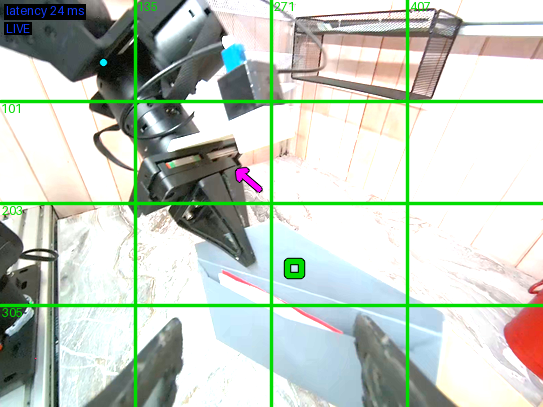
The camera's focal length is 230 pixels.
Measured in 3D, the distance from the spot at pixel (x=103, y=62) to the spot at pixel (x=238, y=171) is 12.9 centimetres.
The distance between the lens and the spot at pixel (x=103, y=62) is 17.4 centimetres.
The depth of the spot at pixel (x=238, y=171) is 19.0 centimetres.
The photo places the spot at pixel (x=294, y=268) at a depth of 18.2 centimetres.
